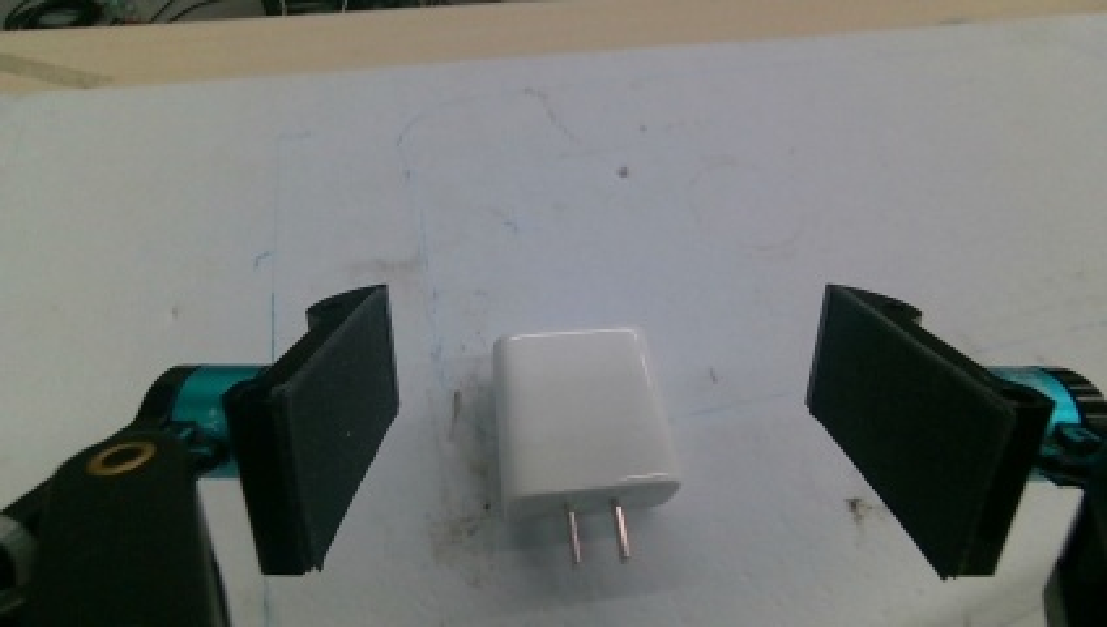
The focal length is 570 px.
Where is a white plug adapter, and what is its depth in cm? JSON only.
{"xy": [588, 421], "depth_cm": 15.4}
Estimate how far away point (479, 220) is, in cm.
22.9
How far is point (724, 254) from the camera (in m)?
0.228
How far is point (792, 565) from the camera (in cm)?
16.3
